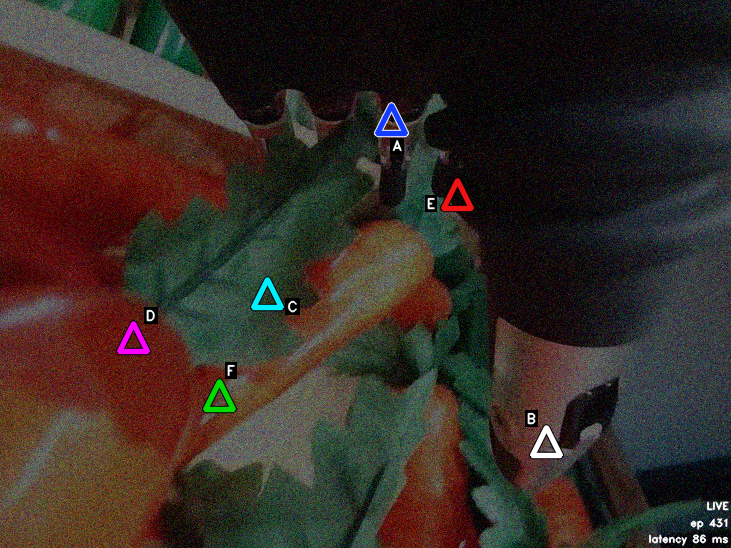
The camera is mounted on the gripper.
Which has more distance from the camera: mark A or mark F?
Mark A.
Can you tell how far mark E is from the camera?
64 mm.
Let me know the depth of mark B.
79 mm.
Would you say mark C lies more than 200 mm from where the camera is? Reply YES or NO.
NO.
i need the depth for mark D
55 mm.
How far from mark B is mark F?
83 mm.
